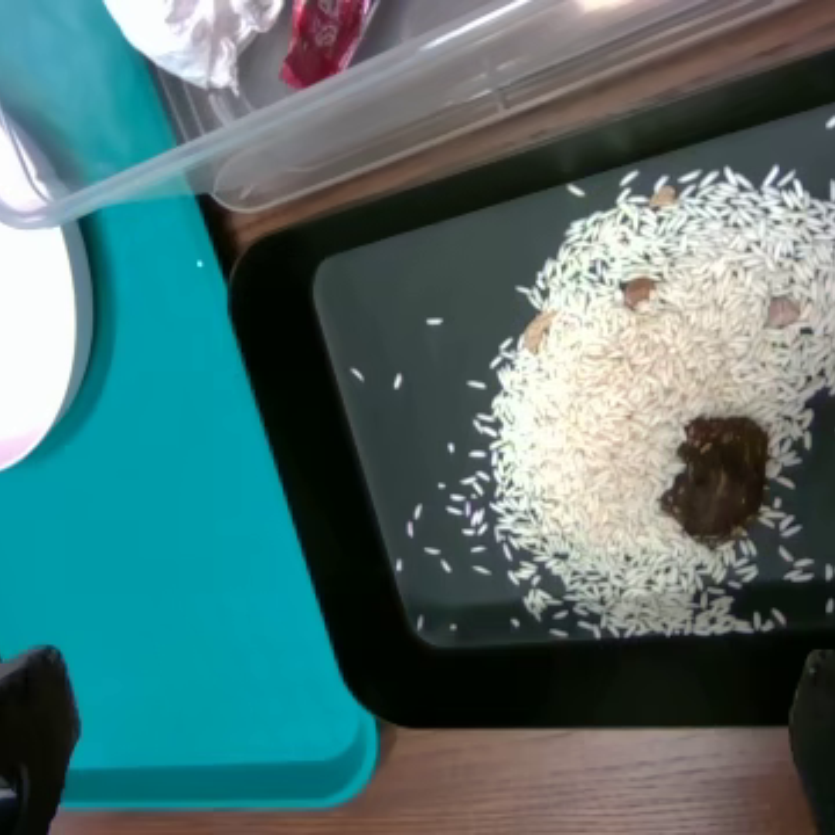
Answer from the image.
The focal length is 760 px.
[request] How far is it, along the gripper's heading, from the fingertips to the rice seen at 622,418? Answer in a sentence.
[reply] In the pointing direction, the distance still to close between the jaws and the rice seen at 622,418 is 16.6 centimetres.
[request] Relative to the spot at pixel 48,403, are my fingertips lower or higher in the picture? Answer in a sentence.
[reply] In the picture, the fingertips appear lower than the spot at pixel 48,403.
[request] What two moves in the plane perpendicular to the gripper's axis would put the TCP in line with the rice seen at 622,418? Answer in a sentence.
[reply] Aligning the claw with the rice seen at 622,418 in the gripper frame takes 6.6 centimetres to the right and 3.9 centimetres down.
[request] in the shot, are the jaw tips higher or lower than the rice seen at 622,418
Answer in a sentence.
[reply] The jaw tips are lower in the shot.
